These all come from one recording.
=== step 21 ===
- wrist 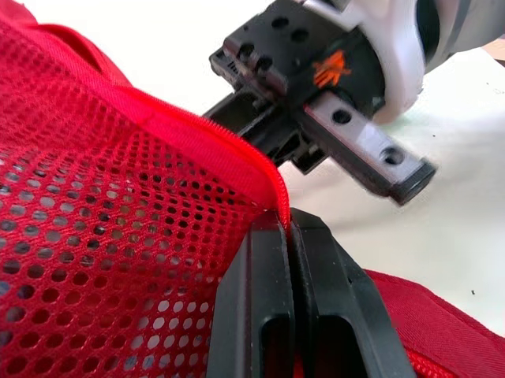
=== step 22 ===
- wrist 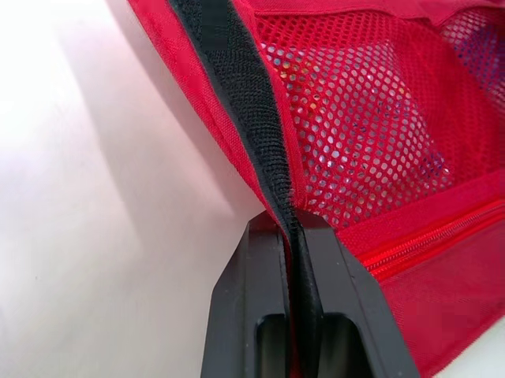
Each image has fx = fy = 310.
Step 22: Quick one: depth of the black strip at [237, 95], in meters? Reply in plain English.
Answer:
It's 0.090 m away.
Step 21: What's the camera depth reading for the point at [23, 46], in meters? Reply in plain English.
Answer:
Around 0.128 m.
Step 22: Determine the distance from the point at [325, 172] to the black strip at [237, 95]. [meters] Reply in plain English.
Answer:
I'd say 0.044 m.
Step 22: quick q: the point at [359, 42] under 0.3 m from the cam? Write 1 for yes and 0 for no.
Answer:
1
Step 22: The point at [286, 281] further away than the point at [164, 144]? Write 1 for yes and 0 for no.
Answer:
0
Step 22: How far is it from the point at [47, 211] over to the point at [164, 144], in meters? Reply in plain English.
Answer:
0.043 m
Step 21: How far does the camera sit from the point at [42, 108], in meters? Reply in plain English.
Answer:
The point at [42, 108] sits about 0.116 m away.
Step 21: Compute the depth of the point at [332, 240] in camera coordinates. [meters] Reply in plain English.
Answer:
Roughly 0.075 m from the viewpoint.
